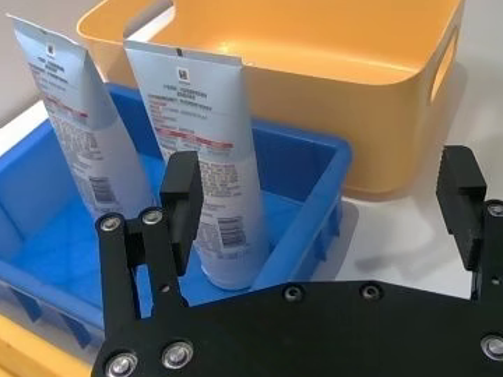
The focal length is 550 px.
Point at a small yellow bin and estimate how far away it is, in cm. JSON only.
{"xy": [347, 56], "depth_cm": 59.2}
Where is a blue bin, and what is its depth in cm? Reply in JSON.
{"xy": [17, 228], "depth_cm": 42.9}
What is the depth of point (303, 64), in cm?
59.8
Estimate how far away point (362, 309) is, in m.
0.12
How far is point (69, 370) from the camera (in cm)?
27.5
